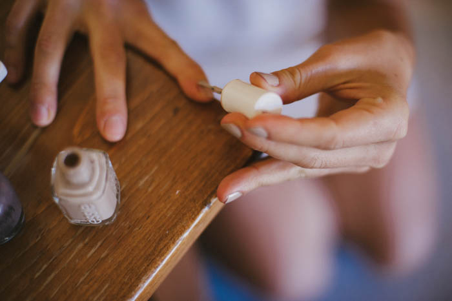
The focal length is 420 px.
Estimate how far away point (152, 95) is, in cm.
28.6
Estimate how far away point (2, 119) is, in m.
0.282
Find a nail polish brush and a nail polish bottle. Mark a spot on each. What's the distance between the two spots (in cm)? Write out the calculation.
Nail polish brush: pixel (246, 98), depth ≈ 22.3 cm
Nail polish bottle: pixel (85, 186), depth ≈ 20.7 cm
Offset in the image plane ≈ 9.1 cm
Depth offset = 22.3 - 20.7 = 1.6 cm
Total distance = sqrt(offset in the image plane^2 + depth offset^2) = sqrt(9.1^2 + 1.6^2) = 9.2 cm
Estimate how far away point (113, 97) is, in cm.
27.4
